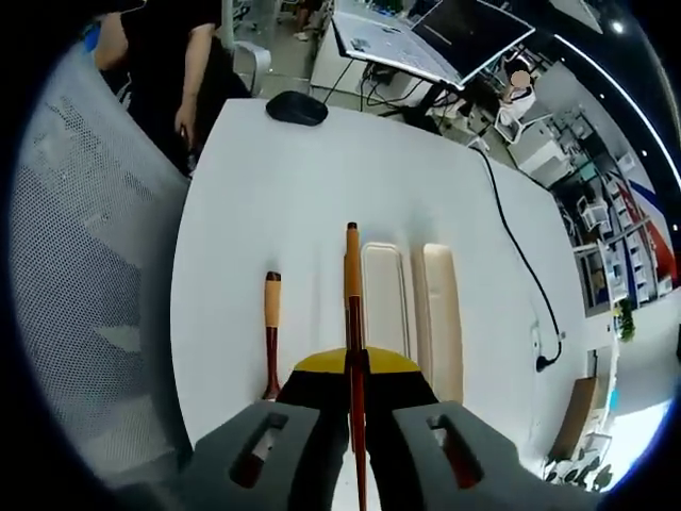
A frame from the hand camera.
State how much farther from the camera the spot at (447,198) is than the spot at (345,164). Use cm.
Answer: approx. 5.0 cm
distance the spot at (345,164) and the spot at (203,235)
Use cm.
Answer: approx. 21.4 cm
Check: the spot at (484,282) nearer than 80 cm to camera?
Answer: yep
